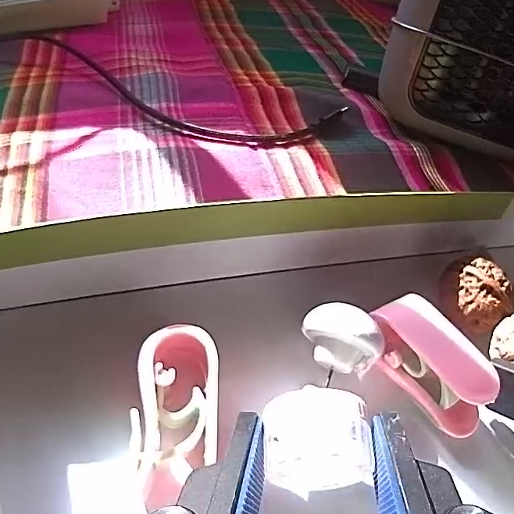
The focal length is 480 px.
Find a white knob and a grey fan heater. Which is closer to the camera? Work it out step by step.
White knob: at (339, 335), depth ≈ 13.7 cm
Grey fan heater: at (504, 30), depth ≈ 20.0 cm
Depths: 13.7 < 20.0
Closer to the camera: white knob
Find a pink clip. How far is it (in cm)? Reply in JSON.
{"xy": [434, 350], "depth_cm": 14.0}
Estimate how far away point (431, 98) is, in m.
0.234
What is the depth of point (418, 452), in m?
0.144
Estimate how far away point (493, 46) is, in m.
0.207
